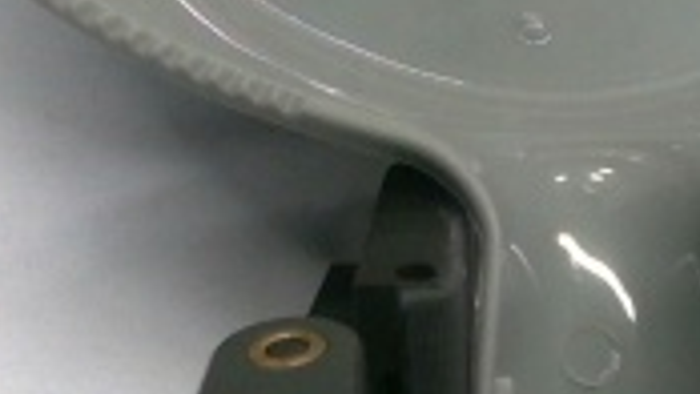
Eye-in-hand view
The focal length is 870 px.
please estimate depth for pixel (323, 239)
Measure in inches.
4.8 inches.
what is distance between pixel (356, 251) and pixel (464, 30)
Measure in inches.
1.3 inches.
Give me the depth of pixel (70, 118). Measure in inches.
5.0 inches.
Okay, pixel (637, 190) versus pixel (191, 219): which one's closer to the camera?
Pixel (637, 190).
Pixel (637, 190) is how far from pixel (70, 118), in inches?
3.0 inches.
